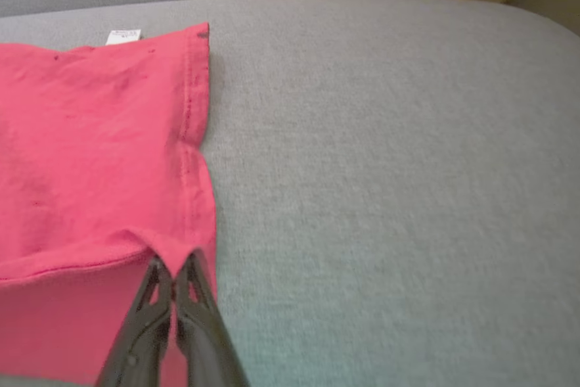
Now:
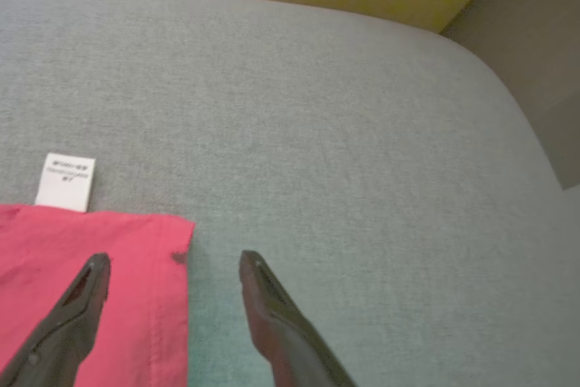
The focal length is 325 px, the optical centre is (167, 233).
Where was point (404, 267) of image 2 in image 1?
[492, 175]
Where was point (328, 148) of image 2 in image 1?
[395, 84]
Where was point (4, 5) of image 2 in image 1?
[100, 18]
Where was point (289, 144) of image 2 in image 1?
[356, 84]
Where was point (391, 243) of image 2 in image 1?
[474, 155]
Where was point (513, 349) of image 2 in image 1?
out of view
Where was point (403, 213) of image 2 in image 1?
[482, 131]
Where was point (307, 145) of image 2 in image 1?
[373, 84]
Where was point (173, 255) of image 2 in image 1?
moved
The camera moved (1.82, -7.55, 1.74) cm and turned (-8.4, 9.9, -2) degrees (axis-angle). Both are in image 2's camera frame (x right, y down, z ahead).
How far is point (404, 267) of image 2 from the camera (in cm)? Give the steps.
Match in image 1: (492, 175)
Lens distortion: too large to triangulate
Depth ~ 18.6 cm
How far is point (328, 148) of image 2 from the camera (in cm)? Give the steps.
Match in image 1: (395, 84)
Lens distortion: small
With the camera's turn undone = (395, 84) rotated by (8.4, -9.9, 2) degrees = (338, 48)
Disparity in y = 48 - 148 = -100 px
Pixels from centre = 48 - 233 = -185 px
Depth = (focal length * move down - pixels from centre * move ahead) / disparity = (325 * (-7.55) - (-185) * 1.74) / (-100) = (-2453.75 - (-321.9)) / (-100) = -2131.85 / (-100) = 21.3 cm
